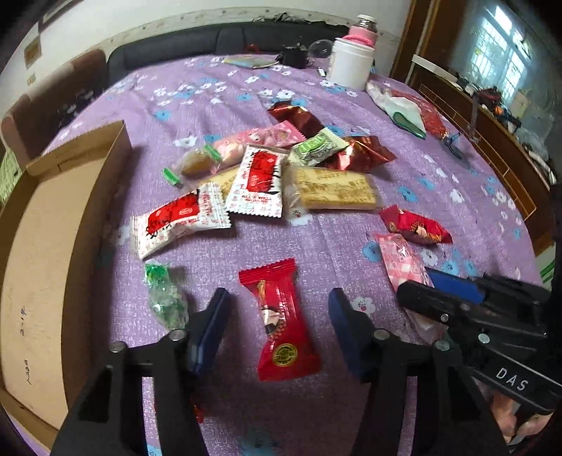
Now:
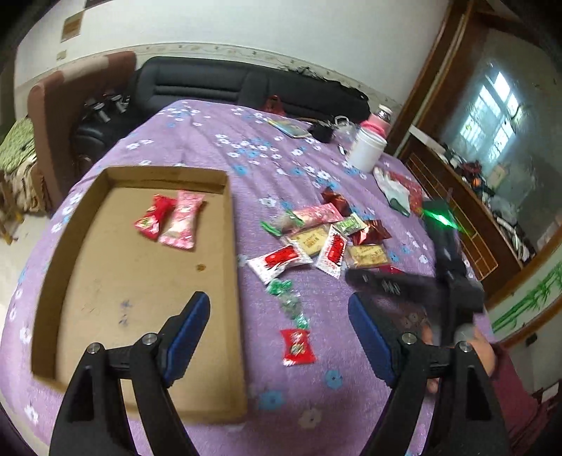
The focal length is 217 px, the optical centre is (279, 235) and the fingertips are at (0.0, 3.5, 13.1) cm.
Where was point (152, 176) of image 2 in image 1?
[60, 159]
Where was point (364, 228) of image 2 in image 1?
[345, 147]
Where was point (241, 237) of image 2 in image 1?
[132, 200]
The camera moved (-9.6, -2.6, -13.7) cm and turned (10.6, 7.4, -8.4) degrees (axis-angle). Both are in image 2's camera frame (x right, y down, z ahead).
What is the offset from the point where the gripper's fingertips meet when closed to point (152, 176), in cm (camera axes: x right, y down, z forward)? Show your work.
In image 1: (60, 159)
Lens distortion: too large to triangulate
Estimated depth ≈ 27.2 cm
Right of the camera ≈ -18.8 cm
Down from the camera ≈ -8.7 cm
Offset = (right, down, depth) - fingertips = (-18.8, -8.7, 27.2) - (0.0, 3.5, 13.1) = (-18.8, -12.2, 14.1) cm
Between the fingers? no
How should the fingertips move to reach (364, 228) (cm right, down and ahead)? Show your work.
In image 1: (345, 147)
Lens distortion: small
Corrected for the turn = (345, 147) rotated by (-10.6, -7.4, 8.4) degrees = (321, 200)
Disparity in x = 321 - 364 = -43 px
Pixels from centre = 321 - 279 = 42 px
Depth = (focal length * move right - pixels from centre * move ahead) / disparity = (217 * (-9.6) - 42 * (-13.7)) / (-43) = (-2083.2 - (-575.4)) / (-43) = -1507.8 / (-43) = 35.1 cm
Right of the camera ≈ 14.6 cm
Down from the camera ≈ -1.3 cm
Offset = (right, down, depth) - fingertips = (14.6, -1.3, 35.1) - (0.0, 3.5, 13.1) = (14.6, -4.8, 22.0) cm
Between the fingers? no
